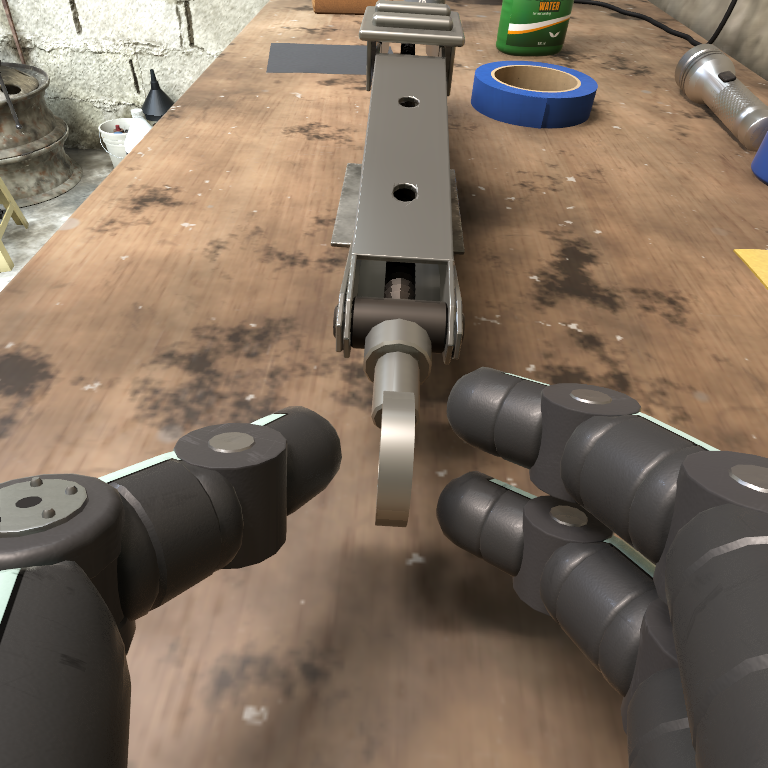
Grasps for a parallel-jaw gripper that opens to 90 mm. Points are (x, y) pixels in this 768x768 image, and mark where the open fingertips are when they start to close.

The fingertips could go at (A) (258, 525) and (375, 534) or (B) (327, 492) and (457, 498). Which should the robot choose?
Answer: B

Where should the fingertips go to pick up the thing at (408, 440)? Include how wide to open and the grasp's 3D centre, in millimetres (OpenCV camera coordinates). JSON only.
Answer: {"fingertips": [[337, 493], [447, 498]], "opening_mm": 31, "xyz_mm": [2, 31, 157]}

